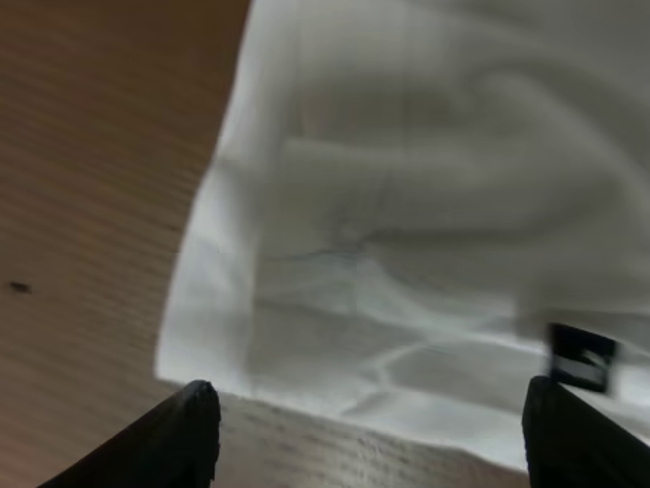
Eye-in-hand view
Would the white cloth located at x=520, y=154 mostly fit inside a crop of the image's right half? yes
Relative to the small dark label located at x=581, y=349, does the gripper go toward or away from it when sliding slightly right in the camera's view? toward
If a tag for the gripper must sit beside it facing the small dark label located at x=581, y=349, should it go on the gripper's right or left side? right
